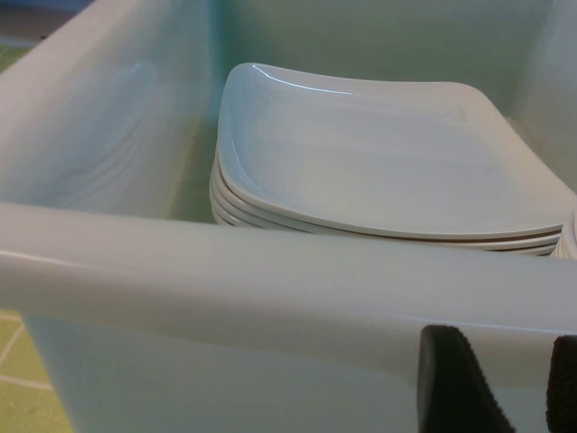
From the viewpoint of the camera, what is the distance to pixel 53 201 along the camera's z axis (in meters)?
0.19

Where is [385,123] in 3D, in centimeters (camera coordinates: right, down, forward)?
(8.1, -7.7, 44.9)

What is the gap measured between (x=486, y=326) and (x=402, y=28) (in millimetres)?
482

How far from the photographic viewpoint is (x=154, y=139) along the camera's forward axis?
0.32 metres

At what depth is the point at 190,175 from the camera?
1.357ft

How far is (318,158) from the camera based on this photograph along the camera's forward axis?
1.269 ft

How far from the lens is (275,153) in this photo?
0.38 meters

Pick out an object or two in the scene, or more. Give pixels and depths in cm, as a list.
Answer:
- white tub (285,270): 12.6 cm

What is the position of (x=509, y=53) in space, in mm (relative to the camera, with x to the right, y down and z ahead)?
(230, -170, 562)

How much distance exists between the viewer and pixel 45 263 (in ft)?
0.41

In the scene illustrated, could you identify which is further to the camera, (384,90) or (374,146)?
(384,90)

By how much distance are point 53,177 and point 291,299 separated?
11.2cm

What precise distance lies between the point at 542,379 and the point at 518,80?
0.53 metres

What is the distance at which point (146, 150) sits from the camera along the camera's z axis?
1.008ft

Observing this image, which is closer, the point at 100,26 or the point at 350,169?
the point at 100,26

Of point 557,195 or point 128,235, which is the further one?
point 557,195

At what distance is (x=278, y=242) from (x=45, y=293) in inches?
2.14

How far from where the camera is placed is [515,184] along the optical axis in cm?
37.5
